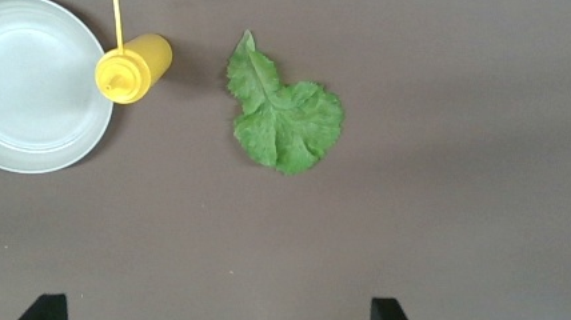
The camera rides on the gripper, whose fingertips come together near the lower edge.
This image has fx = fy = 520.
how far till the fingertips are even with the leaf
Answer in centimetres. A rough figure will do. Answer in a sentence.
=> Along the tool axis, the leaf sits beyond the tool tip by 43cm.
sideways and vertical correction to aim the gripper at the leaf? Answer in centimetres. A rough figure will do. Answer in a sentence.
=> Relative to where the gripper currently aims, the leaf lies 5cm to the right and 1cm up.
